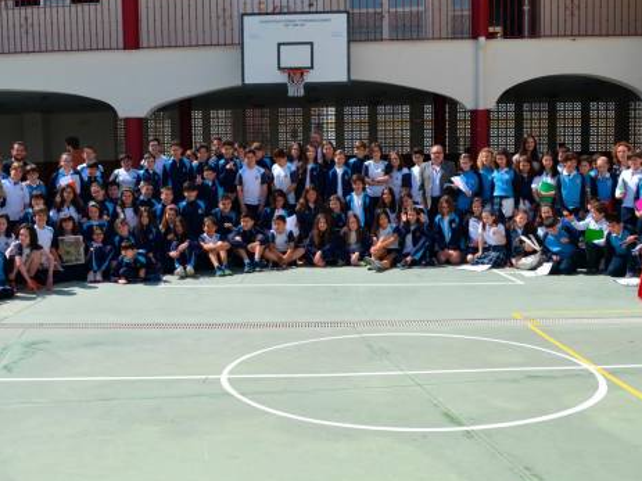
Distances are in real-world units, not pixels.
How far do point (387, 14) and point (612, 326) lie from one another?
1055 centimetres

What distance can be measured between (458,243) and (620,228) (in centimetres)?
248

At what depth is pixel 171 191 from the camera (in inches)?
526

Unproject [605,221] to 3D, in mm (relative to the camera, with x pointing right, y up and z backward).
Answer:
(4041, 277, -13145)

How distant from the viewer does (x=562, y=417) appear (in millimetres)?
6684

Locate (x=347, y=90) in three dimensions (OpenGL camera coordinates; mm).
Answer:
(553, 3185, -19262)

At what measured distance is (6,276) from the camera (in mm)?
11853

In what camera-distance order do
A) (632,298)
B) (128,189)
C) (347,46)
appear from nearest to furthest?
1. (632,298)
2. (128,189)
3. (347,46)

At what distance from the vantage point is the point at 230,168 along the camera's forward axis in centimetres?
1413

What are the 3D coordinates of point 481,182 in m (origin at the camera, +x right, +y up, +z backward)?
(2.50, 0.91, -14.29)

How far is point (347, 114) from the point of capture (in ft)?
75.2

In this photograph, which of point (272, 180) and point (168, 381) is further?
point (272, 180)

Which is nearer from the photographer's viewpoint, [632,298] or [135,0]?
[632,298]

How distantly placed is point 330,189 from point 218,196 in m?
1.80

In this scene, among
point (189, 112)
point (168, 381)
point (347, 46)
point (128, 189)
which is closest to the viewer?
point (168, 381)

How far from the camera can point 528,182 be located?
46.0ft

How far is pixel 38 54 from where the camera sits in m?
16.8

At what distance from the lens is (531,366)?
26.8 feet

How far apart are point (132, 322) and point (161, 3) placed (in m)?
10.2

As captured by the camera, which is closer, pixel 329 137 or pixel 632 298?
pixel 632 298

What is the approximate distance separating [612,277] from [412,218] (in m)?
2.98

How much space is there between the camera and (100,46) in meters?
18.6

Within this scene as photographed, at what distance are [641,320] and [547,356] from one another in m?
2.16
